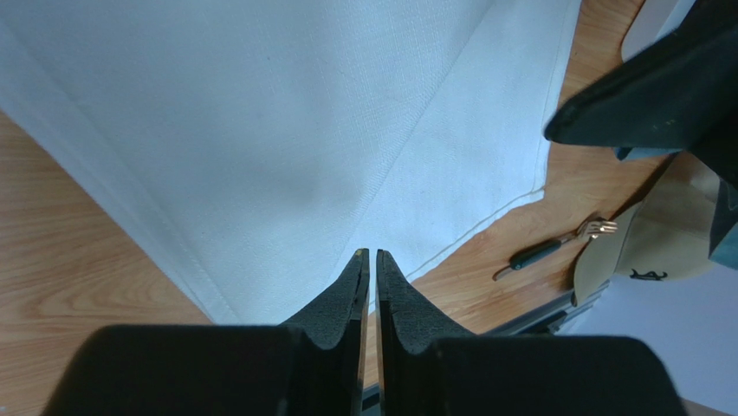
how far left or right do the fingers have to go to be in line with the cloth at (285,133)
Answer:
3.4 cm left, more or less.
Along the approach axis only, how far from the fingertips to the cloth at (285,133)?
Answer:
Around 3.5 cm to go.
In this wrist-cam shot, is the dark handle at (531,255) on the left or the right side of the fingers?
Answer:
From what I can see, right.
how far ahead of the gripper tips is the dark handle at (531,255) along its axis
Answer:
Approximately 13.0 cm.
